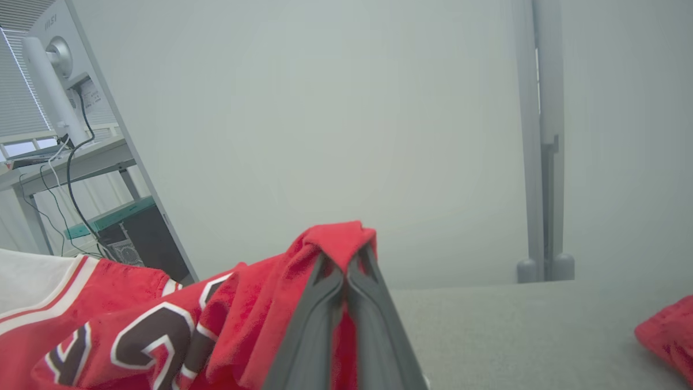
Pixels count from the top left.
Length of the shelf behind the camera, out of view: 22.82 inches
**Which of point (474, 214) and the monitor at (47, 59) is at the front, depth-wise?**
point (474, 214)

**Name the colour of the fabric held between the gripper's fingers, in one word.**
Red

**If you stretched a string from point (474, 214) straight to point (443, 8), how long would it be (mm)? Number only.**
392

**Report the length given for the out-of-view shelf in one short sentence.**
The shelf's length is given as 22.82 inches.

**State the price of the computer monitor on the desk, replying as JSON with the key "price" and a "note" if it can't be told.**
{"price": null, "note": "The price can't be told from the photo."}

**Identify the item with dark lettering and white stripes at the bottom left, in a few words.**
A sports jersey or similar garment

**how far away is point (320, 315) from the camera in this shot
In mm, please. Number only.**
68

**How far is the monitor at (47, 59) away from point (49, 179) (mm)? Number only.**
409

